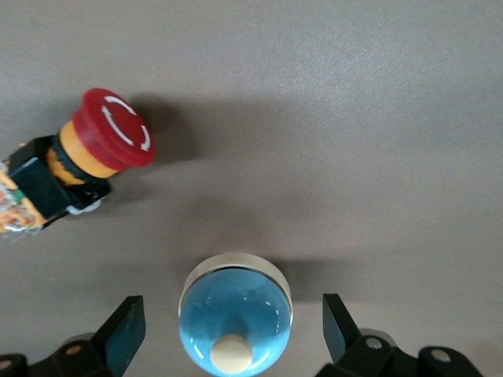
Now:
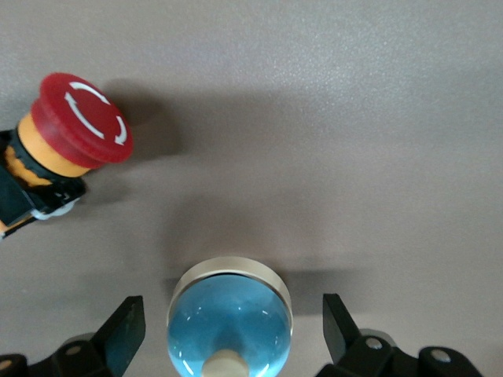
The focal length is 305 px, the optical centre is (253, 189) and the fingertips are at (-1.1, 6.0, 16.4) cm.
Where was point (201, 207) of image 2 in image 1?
[212, 207]
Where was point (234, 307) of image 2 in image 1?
[240, 297]
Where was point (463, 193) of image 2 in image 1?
[448, 200]
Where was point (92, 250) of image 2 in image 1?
[113, 244]
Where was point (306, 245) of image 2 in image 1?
[306, 244]
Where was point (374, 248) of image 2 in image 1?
[367, 248]
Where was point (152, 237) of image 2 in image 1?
[167, 233]
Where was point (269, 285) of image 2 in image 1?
[272, 278]
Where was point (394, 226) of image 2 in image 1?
[385, 229]
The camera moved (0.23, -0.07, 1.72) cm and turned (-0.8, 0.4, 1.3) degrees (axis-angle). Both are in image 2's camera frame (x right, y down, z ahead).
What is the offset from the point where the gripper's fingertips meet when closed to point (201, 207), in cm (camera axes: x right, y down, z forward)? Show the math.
Match in image 1: (212, 207)
Lens distortion: small
With the camera's turn undone = (212, 207) rotated by (0.8, -0.4, -1.3) degrees = (210, 204)
Disparity in x = 210 − 201 = 9 px, too small to triangulate
Depth ≈ 14.6 cm
Right of the camera = (x − centre x) × depth / focal length = (201 − 253) × 14.6 / 305 = -2.5 cm
Down from the camera = (y − centre y) × depth / focal length = (207 − 189) × 14.6 / 305 = 0.9 cm
Offset = (right, down, depth) − fingertips = (-2.5, 0.9, 14.6) − (-1.1, 6.0, 16.4) = (-1.4, -5.1, -1.8) cm
Would closing now pinch that exact spot? no
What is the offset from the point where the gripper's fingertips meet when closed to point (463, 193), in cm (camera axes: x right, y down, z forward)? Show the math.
Match in image 1: (448, 200)
Lens distortion: small
With the camera's turn undone = (448, 200) rotated by (0.8, -0.4, -1.3) degrees = (445, 191)
Disparity in x = 445 − 463 = -18 px
Pixels from centre = 445 − 253 = 192 px
Depth = (focal length × move right − pixels from centre × move ahead) / disparity = (305 × 0.23 − 192 × 1.72) / (-18) = (70.15 − 330.24) / (-18) = -260.09 / (-18) = 14.4 cm
Right of the camera = (x − centre x) × depth / focal length = (463 − 253) × 14.4 / 305 = 9.9 cm
Down from the camera = (y − centre y) × depth / focal length = (193 − 189) × 14.4 / 305 = 0.2 cm
Offset = (right, down, depth) − fingertips = (9.9, 0.2, 14.4) − (-1.1, 6.0, 16.4) = (11.0, -5.8, -2.0) cm
Would closing now pinch that exact spot? no
